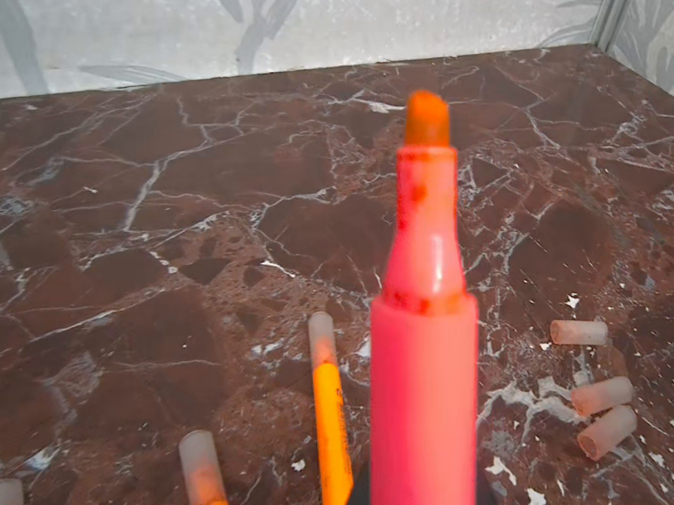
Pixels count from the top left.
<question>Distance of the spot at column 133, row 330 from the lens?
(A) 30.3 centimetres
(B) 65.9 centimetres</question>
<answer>A</answer>
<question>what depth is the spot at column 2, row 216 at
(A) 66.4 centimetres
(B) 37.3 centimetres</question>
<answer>B</answer>
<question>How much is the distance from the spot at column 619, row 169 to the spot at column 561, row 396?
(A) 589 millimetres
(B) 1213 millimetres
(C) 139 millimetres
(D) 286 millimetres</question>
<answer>D</answer>
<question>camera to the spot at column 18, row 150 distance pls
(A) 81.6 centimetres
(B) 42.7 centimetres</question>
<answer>B</answer>
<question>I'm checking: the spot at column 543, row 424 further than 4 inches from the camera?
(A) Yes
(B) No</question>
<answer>A</answer>
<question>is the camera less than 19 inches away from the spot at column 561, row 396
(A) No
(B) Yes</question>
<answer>B</answer>
